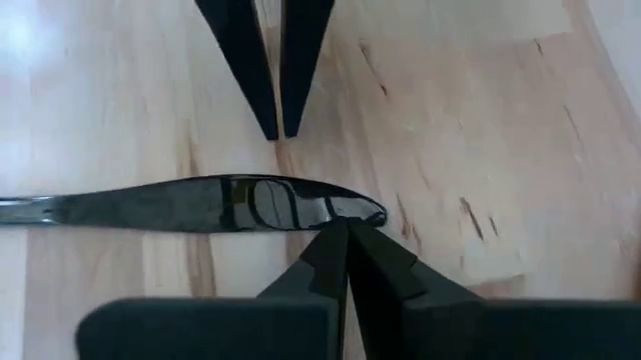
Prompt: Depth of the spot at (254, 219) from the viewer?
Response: About 11.6 centimeters

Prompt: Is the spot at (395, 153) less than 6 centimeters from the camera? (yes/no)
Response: No

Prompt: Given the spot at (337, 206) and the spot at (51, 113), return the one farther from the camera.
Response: The spot at (51, 113)

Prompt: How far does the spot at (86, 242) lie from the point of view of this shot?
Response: About 12.1 centimeters

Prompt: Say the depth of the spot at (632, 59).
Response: About 12.3 centimeters

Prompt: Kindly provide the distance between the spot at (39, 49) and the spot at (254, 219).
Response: About 13.2 centimeters

